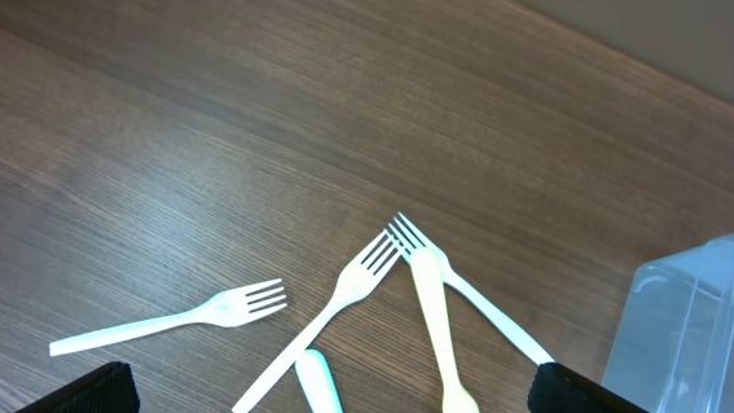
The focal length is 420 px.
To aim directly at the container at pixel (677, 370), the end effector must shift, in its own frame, down.
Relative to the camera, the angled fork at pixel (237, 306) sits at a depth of 30.9 cm.
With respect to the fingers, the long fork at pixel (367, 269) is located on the right.
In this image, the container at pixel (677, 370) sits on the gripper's right.
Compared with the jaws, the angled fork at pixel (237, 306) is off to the left.
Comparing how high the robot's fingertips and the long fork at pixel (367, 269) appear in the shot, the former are lower.
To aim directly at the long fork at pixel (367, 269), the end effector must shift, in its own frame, down.
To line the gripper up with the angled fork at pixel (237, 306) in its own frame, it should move 7.3 cm to the left and 11.2 cm down.
